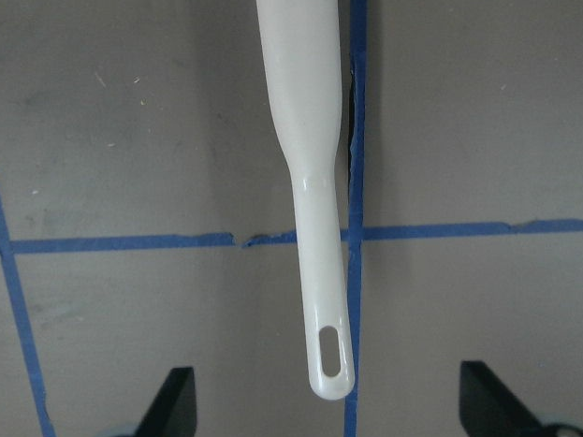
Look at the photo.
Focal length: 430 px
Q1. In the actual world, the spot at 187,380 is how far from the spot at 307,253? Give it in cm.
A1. Approx. 10.7 centimeters.

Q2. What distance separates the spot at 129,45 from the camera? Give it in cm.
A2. Approx. 25.7 centimeters.

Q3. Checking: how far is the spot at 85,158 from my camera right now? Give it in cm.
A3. Approx. 27.6 centimeters.

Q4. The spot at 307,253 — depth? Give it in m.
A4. Approx. 0.229 meters.

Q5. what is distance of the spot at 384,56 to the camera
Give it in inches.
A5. Approx. 10.4 inches.

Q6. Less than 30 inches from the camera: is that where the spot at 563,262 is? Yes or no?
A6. Yes.

